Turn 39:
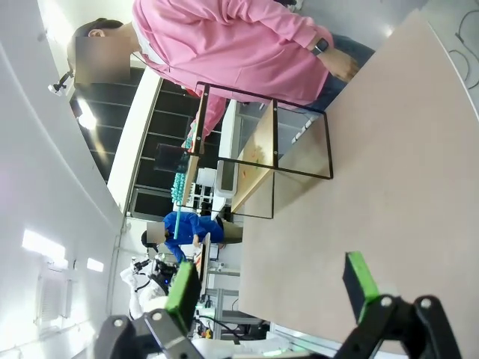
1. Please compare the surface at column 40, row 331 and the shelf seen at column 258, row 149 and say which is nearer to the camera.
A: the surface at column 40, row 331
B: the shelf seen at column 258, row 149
B
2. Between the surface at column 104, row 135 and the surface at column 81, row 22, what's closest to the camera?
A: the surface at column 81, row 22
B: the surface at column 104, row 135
A
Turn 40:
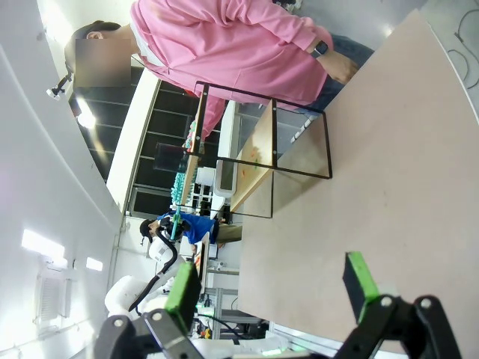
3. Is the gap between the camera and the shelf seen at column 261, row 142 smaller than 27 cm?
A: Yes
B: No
B
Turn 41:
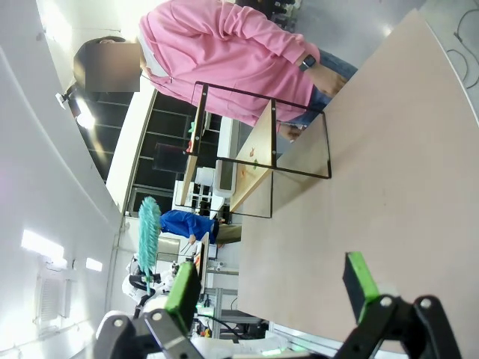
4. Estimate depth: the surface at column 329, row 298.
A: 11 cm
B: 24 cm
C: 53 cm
C
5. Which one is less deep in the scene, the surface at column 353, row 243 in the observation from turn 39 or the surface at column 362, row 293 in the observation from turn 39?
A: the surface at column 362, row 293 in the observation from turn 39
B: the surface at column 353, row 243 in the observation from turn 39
A
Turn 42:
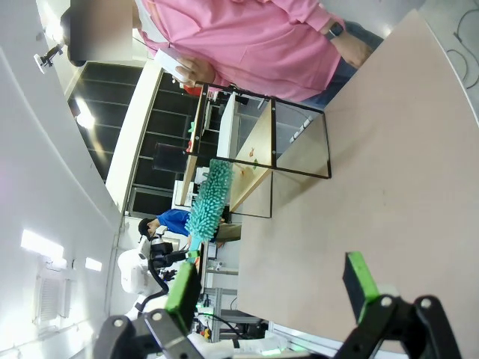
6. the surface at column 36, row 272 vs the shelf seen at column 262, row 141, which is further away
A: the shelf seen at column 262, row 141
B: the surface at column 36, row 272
B
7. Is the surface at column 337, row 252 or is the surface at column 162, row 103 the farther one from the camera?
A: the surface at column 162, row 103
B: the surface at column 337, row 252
A
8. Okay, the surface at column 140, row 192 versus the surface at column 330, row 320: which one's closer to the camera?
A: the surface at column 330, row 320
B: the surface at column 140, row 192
A
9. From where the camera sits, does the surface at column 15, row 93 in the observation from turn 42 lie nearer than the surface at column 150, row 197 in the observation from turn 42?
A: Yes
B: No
A
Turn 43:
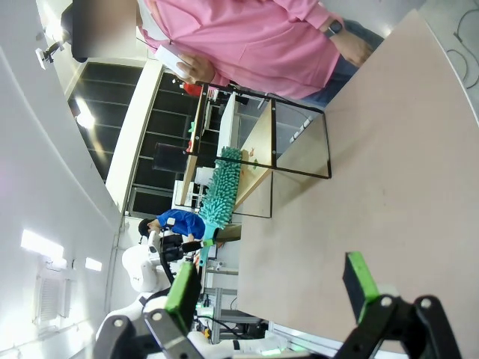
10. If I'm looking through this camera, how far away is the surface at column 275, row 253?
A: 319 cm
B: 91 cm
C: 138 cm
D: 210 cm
B
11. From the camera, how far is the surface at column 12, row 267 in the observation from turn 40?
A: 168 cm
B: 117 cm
A
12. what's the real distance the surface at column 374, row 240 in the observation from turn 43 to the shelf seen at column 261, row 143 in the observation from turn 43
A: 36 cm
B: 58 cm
A
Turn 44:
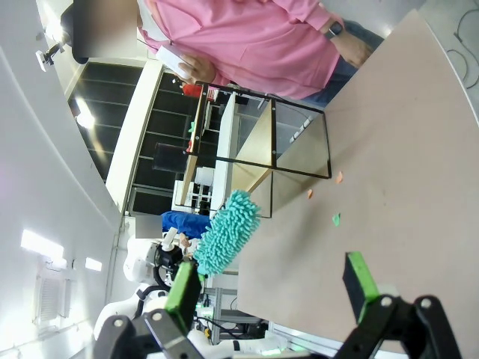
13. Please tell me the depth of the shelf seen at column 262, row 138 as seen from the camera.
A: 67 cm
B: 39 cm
A
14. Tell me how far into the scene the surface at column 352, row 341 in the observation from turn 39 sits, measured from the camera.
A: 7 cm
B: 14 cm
A
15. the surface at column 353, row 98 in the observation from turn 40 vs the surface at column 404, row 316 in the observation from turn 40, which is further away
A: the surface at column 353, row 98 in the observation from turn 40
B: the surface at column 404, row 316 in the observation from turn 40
A
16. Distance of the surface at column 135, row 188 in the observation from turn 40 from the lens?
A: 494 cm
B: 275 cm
A
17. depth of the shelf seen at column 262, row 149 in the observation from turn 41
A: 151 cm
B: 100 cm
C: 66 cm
C
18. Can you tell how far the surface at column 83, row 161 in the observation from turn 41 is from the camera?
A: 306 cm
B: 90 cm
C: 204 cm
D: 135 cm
A
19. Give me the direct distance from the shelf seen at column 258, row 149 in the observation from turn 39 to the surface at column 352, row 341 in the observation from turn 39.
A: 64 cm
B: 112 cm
A
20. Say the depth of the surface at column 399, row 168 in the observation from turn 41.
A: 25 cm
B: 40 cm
B
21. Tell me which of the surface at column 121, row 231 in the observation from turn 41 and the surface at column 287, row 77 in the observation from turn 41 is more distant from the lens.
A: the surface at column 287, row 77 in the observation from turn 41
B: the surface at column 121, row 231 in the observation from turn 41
B
